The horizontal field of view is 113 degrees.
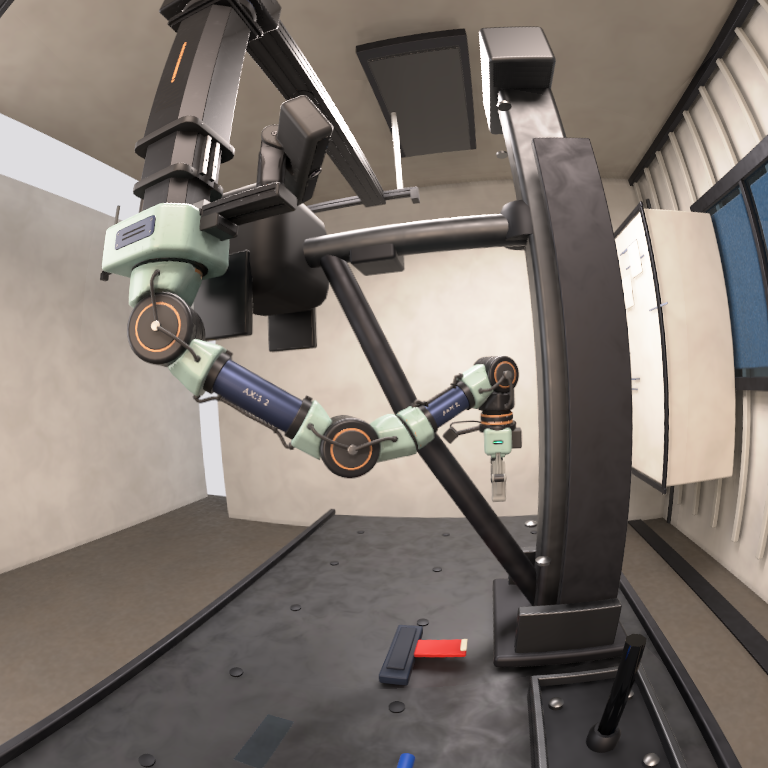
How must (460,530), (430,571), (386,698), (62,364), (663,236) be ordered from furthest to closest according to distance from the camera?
(62,364), (663,236), (460,530), (430,571), (386,698)

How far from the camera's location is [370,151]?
276.4cm

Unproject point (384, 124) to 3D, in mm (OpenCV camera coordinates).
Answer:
(4, -1898, 2400)

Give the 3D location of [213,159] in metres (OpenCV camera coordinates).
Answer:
(-0.300, -0.395, 0.558)

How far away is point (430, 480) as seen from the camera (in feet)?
11.247

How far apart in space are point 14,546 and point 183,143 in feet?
11.895

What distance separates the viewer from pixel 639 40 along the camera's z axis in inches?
48.99

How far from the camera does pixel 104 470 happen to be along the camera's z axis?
3181mm

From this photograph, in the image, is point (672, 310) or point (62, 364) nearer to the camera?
point (672, 310)

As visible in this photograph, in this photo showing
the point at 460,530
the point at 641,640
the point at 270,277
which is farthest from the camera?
the point at 460,530

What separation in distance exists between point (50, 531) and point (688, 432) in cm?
498.0

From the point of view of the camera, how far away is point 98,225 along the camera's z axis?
308.0cm

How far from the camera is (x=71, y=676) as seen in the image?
3.586 feet

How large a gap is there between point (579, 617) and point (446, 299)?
3.073 metres

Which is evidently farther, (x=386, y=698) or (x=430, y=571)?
(x=430, y=571)

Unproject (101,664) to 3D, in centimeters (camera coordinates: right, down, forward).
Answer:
(-148.8, 147.7, 126.9)

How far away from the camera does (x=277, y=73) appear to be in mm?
924

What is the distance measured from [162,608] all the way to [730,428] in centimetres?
380.8

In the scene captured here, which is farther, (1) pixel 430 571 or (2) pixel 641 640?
(1) pixel 430 571

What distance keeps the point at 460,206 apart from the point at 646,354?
7.071 feet

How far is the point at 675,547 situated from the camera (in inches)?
88.89

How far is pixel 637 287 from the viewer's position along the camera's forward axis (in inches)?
84.39

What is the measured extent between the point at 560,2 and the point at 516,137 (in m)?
1.628
